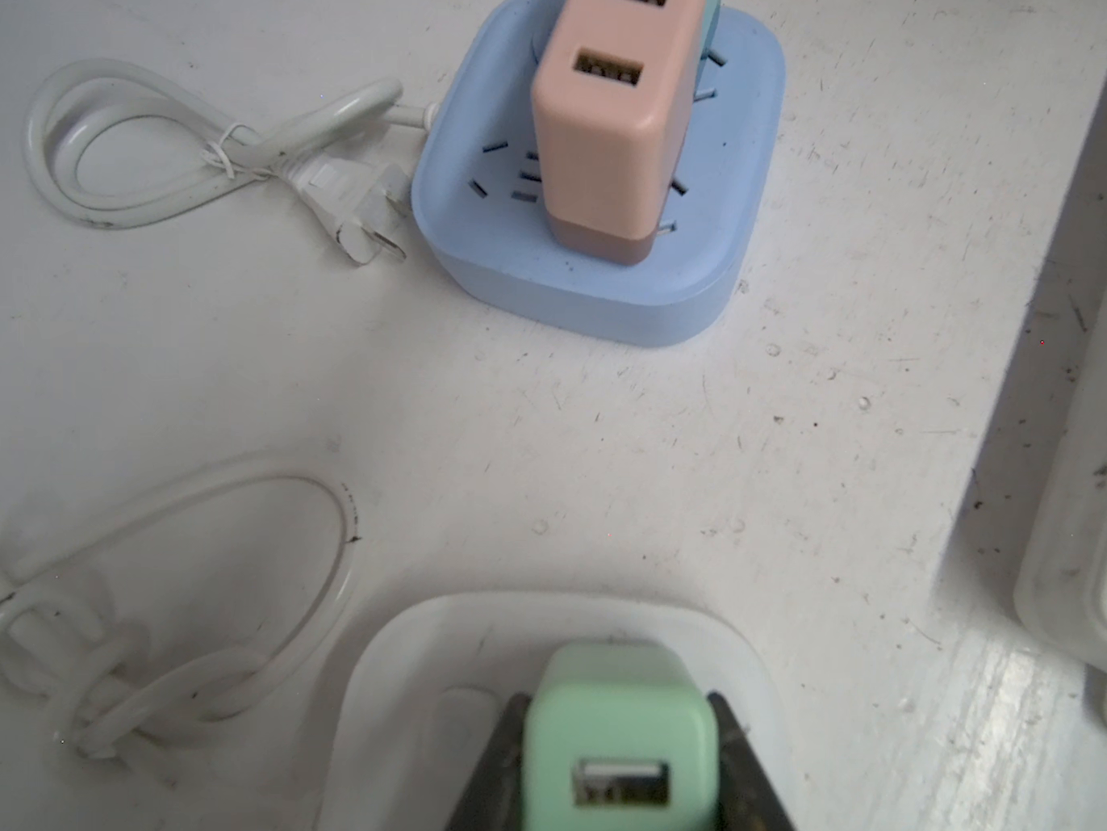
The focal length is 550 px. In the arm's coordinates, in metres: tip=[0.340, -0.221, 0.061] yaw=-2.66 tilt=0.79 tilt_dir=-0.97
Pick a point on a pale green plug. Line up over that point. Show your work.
Pale green plug: pixel (620, 756)
Spot straight below the gripper: (610, 720)
Offset right in the image ≈ 0.004 m
Offset up in the image ≈ 0.000 m
Image right, in the arm's axes = (cos(yaw), sin(yaw)) = (cos(-2.66), sin(-2.66)) = (-0.886, -0.463)
Image up, in the arm's axes = (-sin(yaw), cos(yaw)) = (0.463, -0.886)
Move = offset right * image right + offset up * image up = 0.004 * (-0.886, -0.463) + 0.000 * (0.463, -0.886) = (-0.004, -0.002) m
Target = tip + move = (0.340, -0.221) + (-0.004, -0.002) = (0.336, -0.223) m
Length of the move = sqrt((-0.004)^2 + (-0.002)^2) = 0.004 m
Lined up already (within 0.02 m)? 0.004 < 0.02, so yes
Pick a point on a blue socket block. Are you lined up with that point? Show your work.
Blue socket block: pixel (481, 214)
Spot straight below the gripper: (610, 720)
Offset right in the image ≈ -0.038 m
Offset up in the image ≈ 0.113 m
Image right, in the arm's axes = (cos(yaw), sin(yaw)) = (cos(-2.66), sin(-2.66)) = (-0.886, -0.463)
Image up, in the arm's axes = (-sin(yaw), cos(yaw)) = (0.463, -0.886)
Move = offset right * image right + offset up * image up = -0.038 * (-0.886, -0.463) + 0.113 * (0.463, -0.886) = (0.086, -0.083) m
Target = tip + move = (0.340, -0.221) + (0.086, -0.083) = (0.426, -0.304) m
Length of the move = sqrt(0.086^2 + (-0.083)^2) = 0.120 m
Lined up (within 0.02 m)? 0.120 >= 0.02, so no
